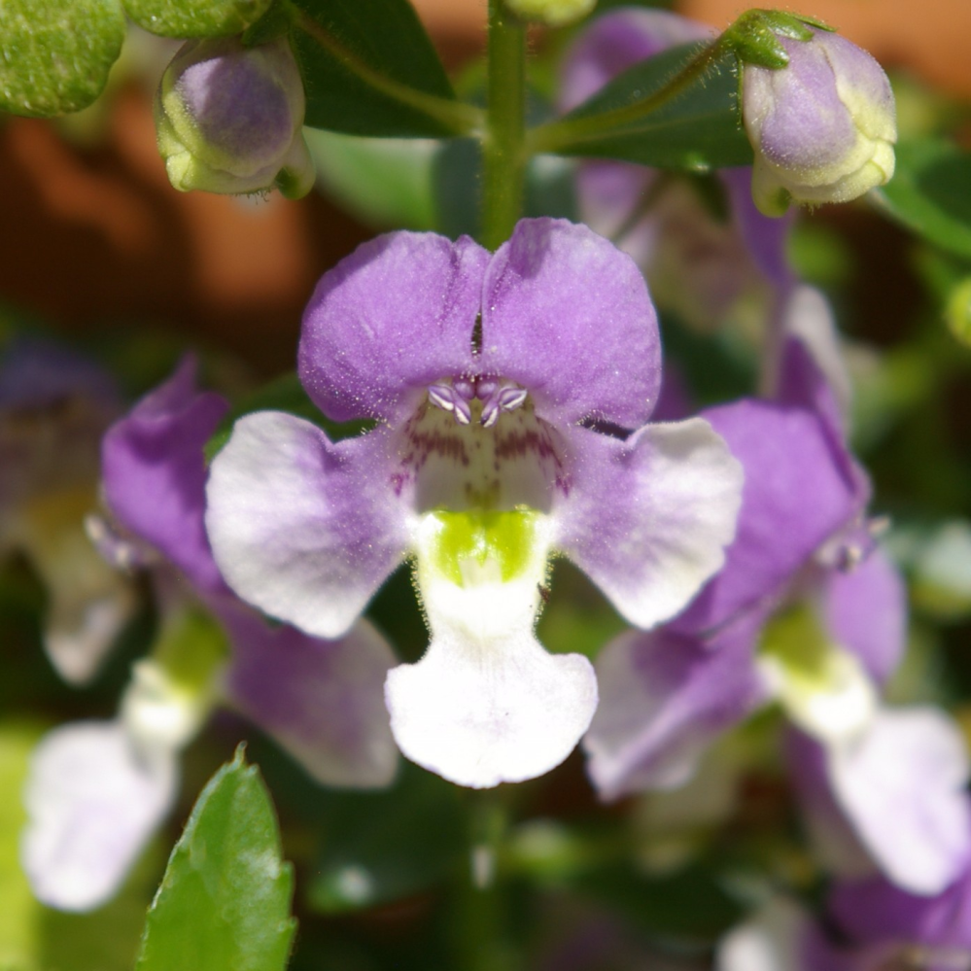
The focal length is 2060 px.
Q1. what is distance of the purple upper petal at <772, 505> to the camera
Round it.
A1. 0.08 m or so.

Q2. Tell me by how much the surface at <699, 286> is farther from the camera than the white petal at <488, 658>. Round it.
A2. 0.03 m behind.

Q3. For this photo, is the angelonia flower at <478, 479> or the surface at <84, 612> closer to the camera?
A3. Going with the angelonia flower at <478, 479>.

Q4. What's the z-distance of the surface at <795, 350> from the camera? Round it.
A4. I'd estimate 0.09 m.

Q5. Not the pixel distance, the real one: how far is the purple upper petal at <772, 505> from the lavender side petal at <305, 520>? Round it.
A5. Estimated: 0.02 m.

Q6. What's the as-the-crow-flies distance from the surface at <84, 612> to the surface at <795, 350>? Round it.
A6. About 0.04 m, straight-line.

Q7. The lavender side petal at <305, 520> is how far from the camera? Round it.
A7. Somewhere near 0.07 m.

